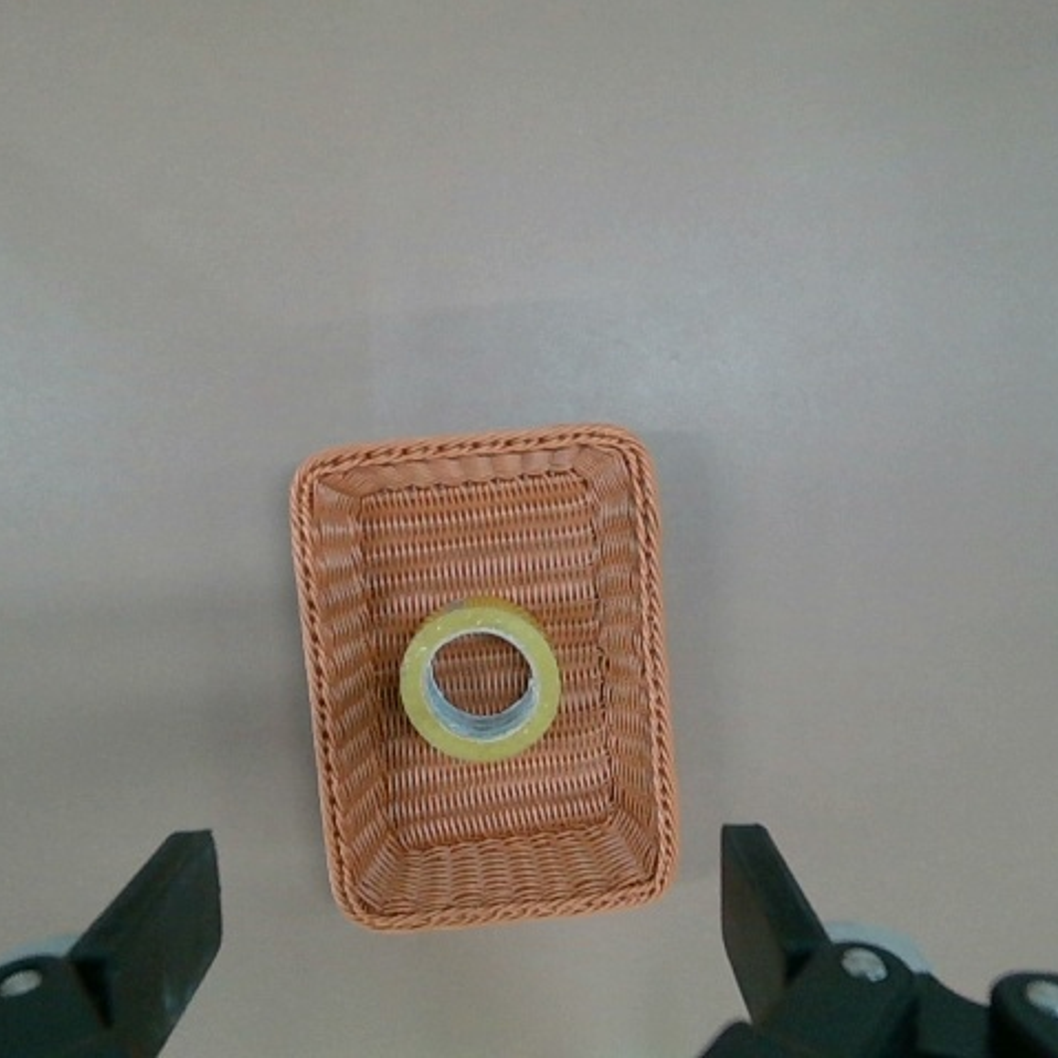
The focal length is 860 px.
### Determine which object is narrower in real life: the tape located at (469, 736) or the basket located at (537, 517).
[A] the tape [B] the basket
A

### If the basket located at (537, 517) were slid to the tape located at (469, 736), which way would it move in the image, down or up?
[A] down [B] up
A

